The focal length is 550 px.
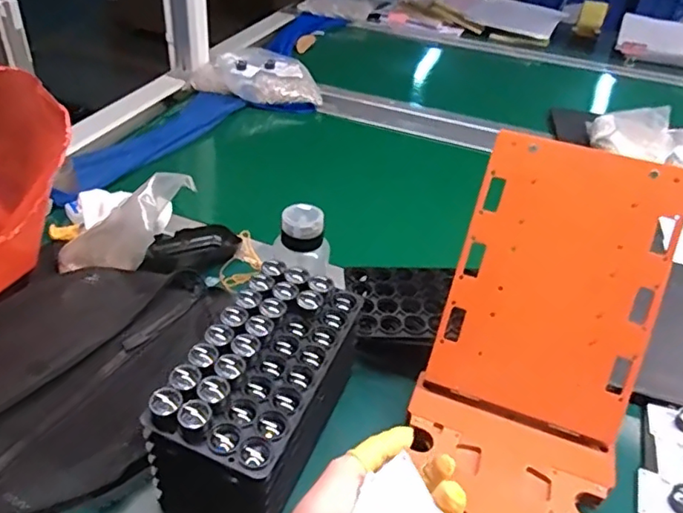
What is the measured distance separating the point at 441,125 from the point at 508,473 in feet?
2.34

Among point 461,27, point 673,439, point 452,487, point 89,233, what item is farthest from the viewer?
point 461,27

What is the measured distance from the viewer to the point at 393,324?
1.782 ft

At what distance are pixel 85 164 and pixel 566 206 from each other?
0.66 meters

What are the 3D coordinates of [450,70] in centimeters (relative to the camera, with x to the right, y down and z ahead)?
(31.7, -54.7, 165.6)

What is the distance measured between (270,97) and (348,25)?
54.7cm

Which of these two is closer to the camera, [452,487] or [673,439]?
[452,487]

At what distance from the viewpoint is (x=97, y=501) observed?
0.43 meters

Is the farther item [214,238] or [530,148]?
[214,238]

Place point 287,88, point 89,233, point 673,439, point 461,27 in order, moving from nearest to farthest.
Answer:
point 673,439 → point 89,233 → point 287,88 → point 461,27

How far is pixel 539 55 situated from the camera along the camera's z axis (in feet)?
4.56

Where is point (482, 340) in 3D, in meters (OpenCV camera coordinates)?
(0.123, 0.074, 0.499)

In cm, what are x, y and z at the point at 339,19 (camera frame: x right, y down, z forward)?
(-0.6, -60.6, 142.5)

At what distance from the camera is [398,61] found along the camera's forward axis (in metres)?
1.56

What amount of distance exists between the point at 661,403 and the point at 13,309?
0.63m

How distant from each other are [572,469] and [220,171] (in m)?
0.82

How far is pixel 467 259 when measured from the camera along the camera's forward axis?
503 mm

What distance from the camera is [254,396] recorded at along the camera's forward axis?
1.328 ft

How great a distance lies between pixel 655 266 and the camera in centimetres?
47.0

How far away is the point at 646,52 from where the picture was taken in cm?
132.5

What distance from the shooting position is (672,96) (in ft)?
4.45

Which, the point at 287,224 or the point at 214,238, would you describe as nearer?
the point at 287,224

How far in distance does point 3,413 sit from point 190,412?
0.681ft
